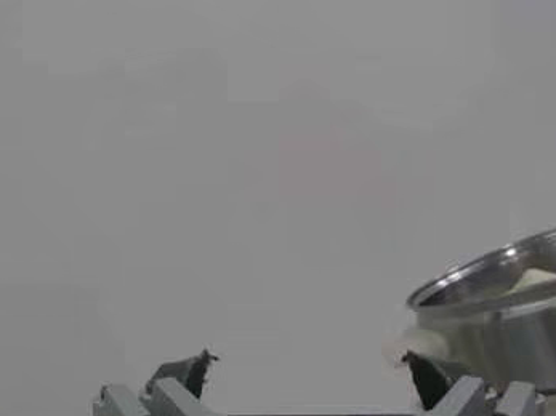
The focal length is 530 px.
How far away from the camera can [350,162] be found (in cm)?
74.8

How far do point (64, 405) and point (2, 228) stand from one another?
25.7cm

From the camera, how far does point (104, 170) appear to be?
72.9 cm

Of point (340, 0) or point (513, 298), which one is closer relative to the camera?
point (513, 298)

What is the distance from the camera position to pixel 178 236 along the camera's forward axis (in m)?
0.729

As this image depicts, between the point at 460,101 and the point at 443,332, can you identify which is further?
the point at 460,101

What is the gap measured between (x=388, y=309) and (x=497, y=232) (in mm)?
190

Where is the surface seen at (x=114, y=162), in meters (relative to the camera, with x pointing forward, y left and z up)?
(0.731, 0.225, 0.062)

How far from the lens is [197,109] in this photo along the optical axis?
0.743 meters

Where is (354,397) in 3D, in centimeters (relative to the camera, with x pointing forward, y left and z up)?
(71.8, -10.7, -26.4)

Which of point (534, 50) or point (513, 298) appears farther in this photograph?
point (534, 50)

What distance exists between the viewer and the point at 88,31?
0.737 metres

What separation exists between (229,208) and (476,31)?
1.430 feet

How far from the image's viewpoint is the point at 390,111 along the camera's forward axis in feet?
2.480

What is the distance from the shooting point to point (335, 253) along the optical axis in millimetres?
736

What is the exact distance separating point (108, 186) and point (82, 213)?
0.051m

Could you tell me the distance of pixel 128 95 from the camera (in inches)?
29.04

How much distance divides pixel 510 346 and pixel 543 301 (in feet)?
0.127

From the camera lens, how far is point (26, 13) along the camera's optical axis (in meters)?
0.733

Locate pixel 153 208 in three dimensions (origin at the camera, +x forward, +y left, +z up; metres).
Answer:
(0.730, 0.172, -0.002)

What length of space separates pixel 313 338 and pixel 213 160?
283mm
